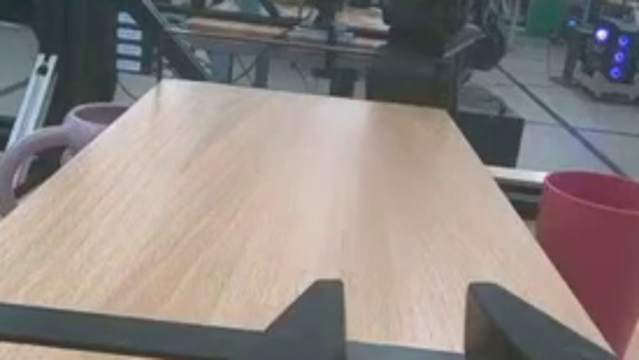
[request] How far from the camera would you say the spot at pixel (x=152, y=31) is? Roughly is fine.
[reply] approximately 77 centimetres
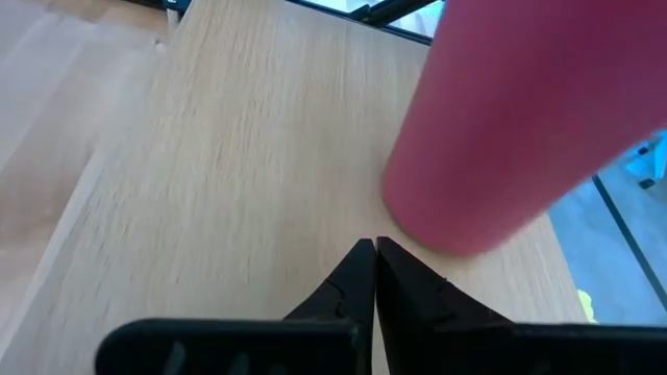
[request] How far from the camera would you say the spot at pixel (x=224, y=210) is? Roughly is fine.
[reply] approximately 12 centimetres
